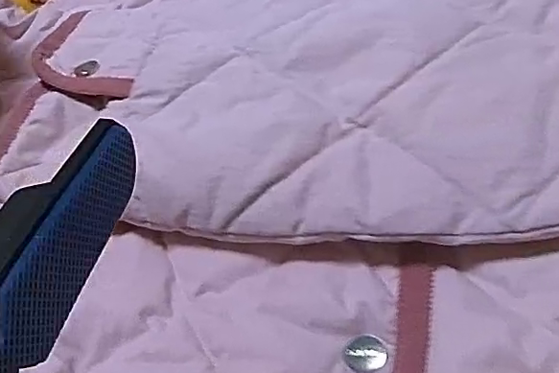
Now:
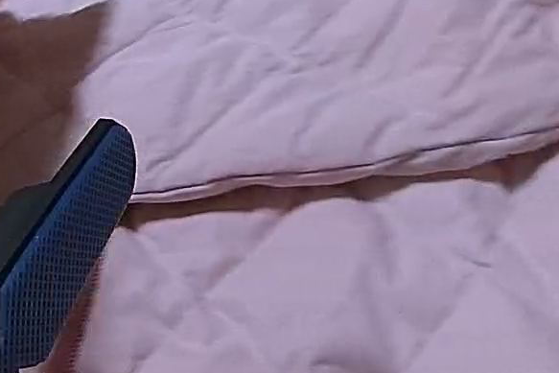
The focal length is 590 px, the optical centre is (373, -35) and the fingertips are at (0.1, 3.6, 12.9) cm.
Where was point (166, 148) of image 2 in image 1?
[525, 183]
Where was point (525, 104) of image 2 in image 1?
out of view
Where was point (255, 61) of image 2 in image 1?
out of view
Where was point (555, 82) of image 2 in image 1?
out of view
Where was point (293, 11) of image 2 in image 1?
out of view
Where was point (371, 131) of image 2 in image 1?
out of view
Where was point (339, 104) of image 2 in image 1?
out of view
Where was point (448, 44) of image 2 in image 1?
out of view
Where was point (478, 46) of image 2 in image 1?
out of view
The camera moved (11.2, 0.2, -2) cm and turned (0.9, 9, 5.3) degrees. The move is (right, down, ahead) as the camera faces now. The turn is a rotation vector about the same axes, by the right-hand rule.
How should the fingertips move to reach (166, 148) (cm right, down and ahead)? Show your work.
Match in image 1: (525, 183)
Lens distortion: too large to triangulate
Depth by eye ≈ 21.3 cm
Right of the camera ≈ -8.1 cm
Down from the camera ≈ 7.2 cm
From the fingertips = (right, down, depth) - fingertips = (-8.1, 7.2, 21.3) - (0.1, 3.6, 12.9) = (-8.2, 3.6, 8.4) cm
Would closing now pinch that exact spot? no
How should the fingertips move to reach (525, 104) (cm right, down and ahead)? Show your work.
Match in image 1: out of view, so can't triangulate
Depth by eye ≈ 20.8 cm
Right of the camera ≈ 5.6 cm
Down from the camera ≈ 5.1 cm
From the fingertips = (right, down, depth) - fingertips = (5.6, 5.1, 20.8) - (0.1, 3.6, 12.9) = (5.5, 1.5, 7.9) cm
Would closing now pinch that exact spot? no
